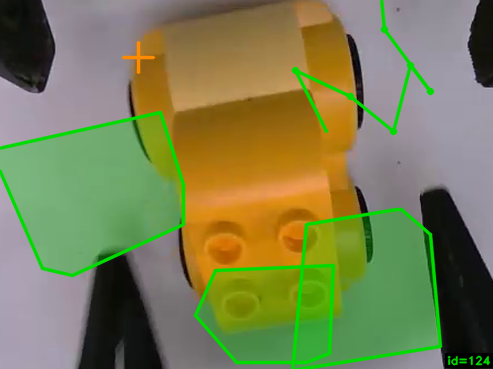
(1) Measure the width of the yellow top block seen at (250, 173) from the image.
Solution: approximately 0.032 metres
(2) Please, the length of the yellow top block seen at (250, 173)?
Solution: approximately 0.056 metres
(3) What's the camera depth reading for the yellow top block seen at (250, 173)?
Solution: approximately 0.091 metres
